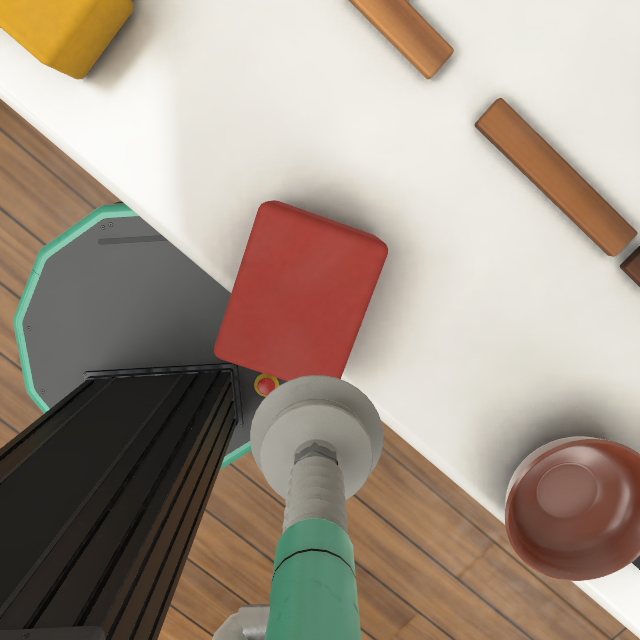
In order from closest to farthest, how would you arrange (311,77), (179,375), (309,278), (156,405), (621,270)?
(309,278), (311,77), (621,270), (156,405), (179,375)

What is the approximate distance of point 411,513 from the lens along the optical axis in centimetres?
140.0

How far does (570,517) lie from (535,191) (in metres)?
0.24

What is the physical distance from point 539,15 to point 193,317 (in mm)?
802

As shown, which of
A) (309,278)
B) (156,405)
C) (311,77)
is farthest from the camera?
(156,405)

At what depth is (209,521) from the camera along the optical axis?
4.616ft

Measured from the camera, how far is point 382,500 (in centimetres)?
139.2

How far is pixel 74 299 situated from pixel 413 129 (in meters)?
0.84

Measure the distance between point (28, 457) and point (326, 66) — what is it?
2.081 ft

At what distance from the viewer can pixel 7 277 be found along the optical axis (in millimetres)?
1267

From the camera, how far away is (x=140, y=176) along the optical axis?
1.207 ft

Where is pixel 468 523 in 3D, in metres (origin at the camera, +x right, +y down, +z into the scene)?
(0.378, 0.518, 1.406)

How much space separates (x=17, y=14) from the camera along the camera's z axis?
300 mm

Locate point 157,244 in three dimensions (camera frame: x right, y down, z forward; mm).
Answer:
(-294, -137, 1001)

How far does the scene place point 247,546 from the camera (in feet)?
4.67

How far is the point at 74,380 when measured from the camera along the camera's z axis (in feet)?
3.48

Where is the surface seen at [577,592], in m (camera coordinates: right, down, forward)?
(0.676, 0.715, 1.451)

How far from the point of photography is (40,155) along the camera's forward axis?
3.958ft

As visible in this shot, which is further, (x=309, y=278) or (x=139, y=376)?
(x=139, y=376)

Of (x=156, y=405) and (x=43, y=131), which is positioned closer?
(x=43, y=131)

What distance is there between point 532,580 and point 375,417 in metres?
1.51

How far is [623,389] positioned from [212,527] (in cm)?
122.2
